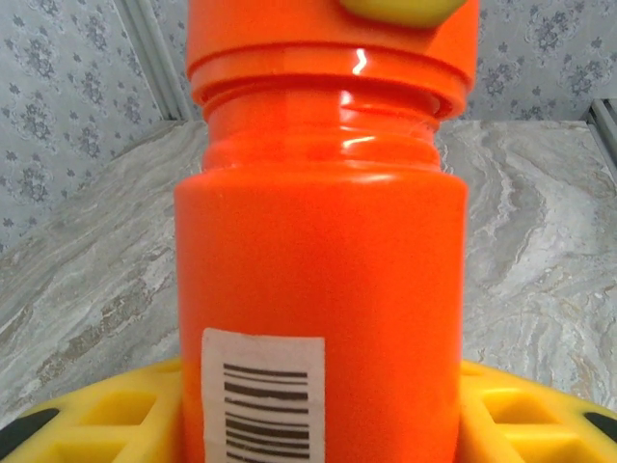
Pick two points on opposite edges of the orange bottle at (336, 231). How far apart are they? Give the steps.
Real size ≈ 4.4 cm
Edge pixels: (176, 231), (465, 231)
Apparent size = 465 − 176 = 289 px
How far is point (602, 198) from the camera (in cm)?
39.9
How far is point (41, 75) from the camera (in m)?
0.521
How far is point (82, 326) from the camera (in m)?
0.363
